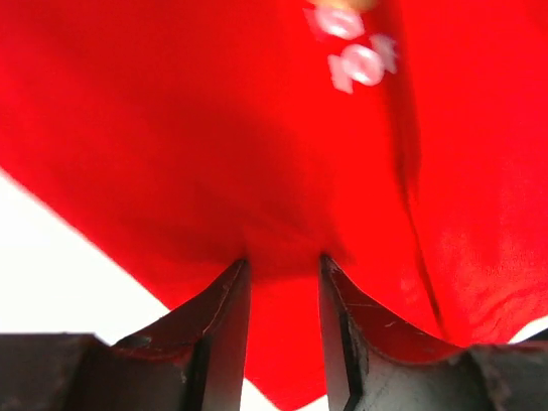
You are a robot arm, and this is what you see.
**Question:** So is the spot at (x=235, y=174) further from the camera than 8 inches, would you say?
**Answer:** Nope

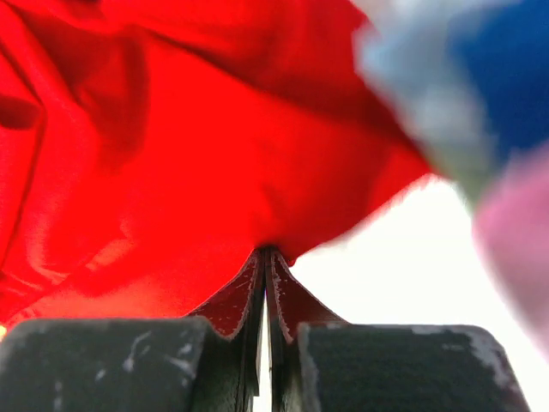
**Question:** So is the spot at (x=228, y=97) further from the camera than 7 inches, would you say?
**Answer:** Nope

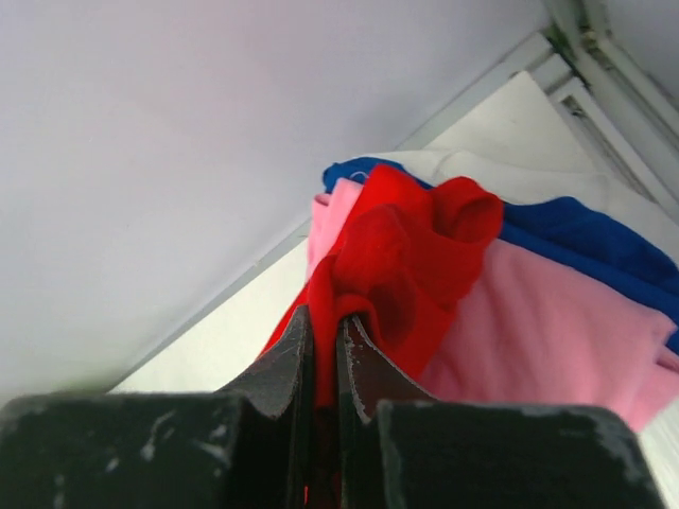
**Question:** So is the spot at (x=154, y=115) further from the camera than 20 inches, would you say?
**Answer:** Nope

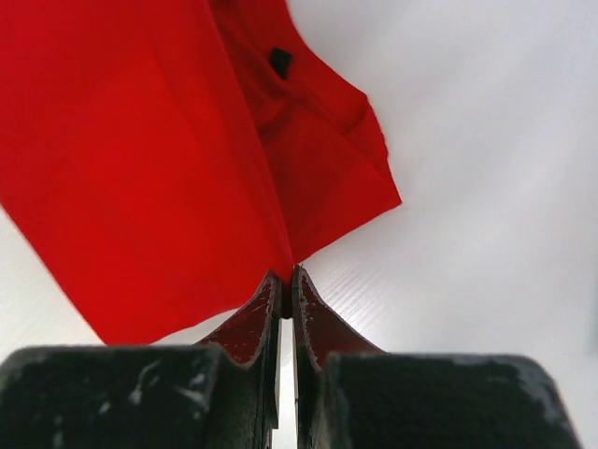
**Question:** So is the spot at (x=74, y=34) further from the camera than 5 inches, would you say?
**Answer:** Yep

